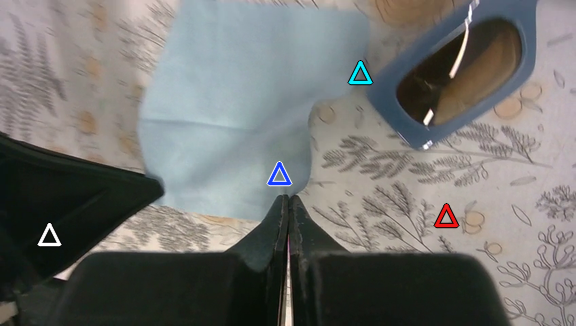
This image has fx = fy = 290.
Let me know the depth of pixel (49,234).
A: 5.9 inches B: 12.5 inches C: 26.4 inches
A
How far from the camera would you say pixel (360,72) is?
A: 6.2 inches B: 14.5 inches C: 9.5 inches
A
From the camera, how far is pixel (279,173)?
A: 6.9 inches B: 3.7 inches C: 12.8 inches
A
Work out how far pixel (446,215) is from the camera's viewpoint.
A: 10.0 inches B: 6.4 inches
B
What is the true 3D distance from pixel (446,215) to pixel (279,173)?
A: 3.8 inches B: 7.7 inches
A
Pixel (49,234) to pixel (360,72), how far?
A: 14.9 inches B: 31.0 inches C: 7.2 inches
C
